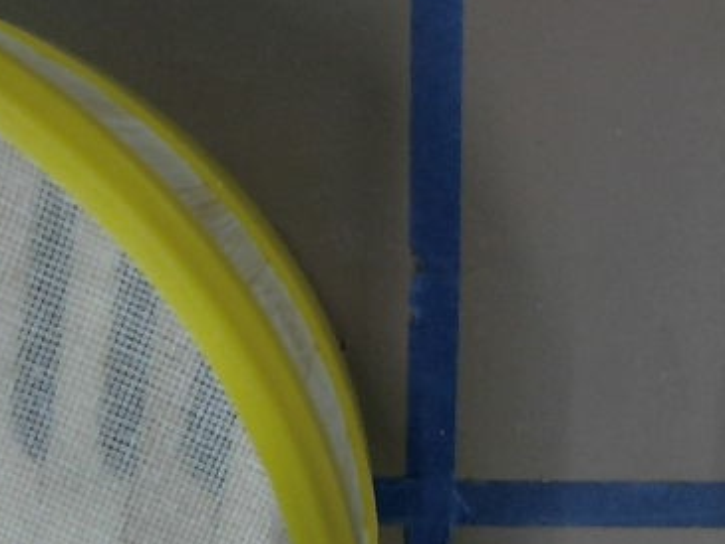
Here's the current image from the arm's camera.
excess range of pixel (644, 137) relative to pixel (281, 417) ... 5.5 centimetres
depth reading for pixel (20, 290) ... 15.7 centimetres
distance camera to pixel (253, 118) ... 17.7 centimetres
